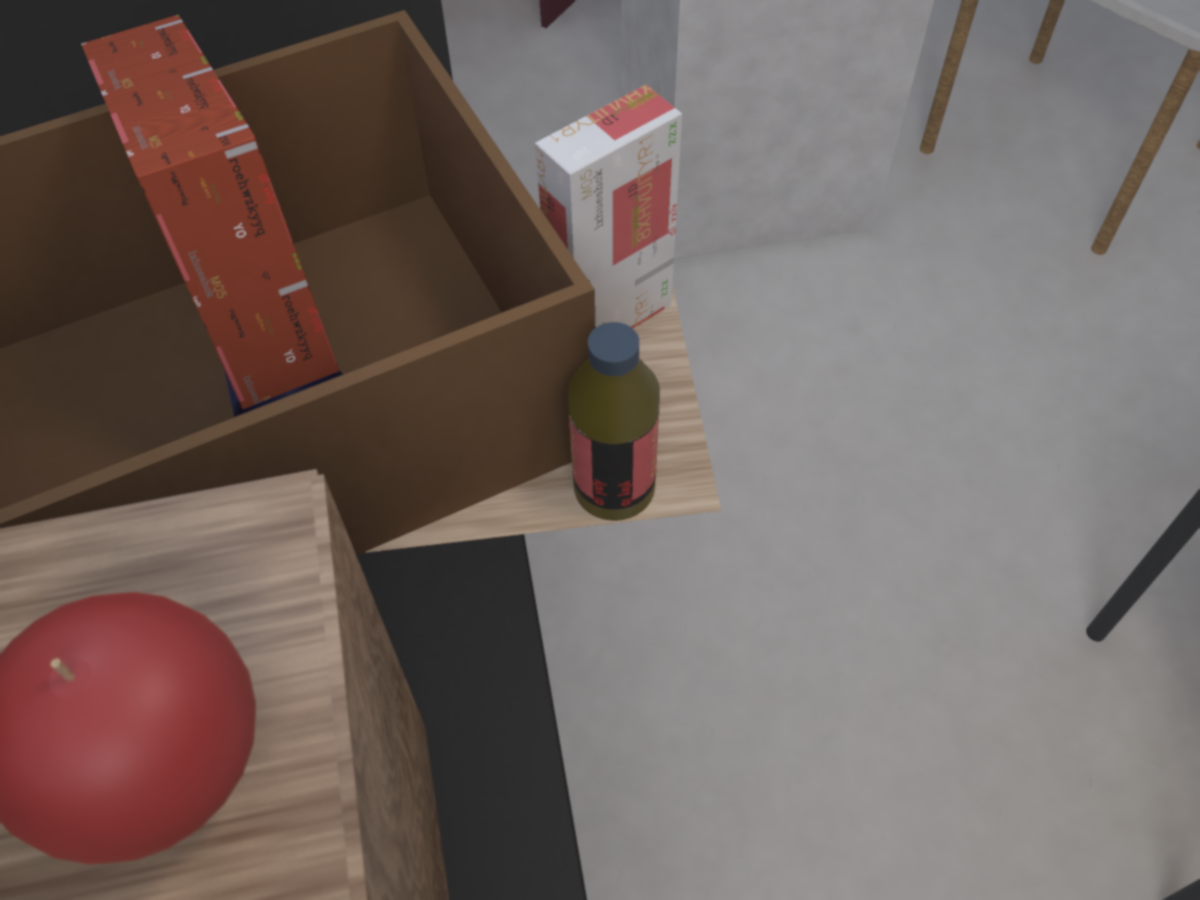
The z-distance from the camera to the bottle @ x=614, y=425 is 67.9 cm.
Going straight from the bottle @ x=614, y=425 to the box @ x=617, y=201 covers 16.1 cm.
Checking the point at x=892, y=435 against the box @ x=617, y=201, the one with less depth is the box @ x=617, y=201.
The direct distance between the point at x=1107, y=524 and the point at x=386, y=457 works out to 139.2 cm.
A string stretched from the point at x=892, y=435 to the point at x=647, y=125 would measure 121.9 cm.
